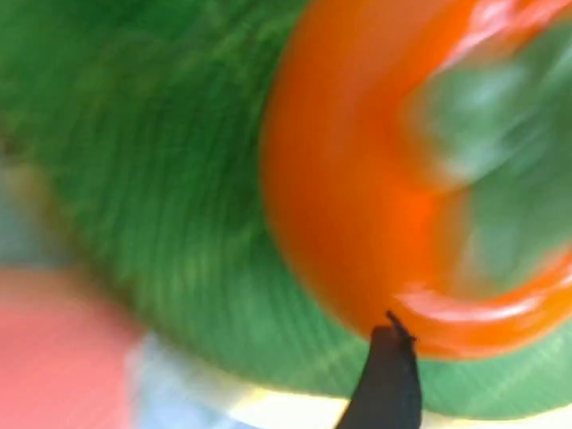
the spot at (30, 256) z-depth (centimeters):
15
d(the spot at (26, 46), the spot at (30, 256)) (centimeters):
4
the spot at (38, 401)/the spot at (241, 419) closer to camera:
spot at (38, 401)
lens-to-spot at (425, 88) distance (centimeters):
12
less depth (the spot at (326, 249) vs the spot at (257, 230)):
spot at (326, 249)
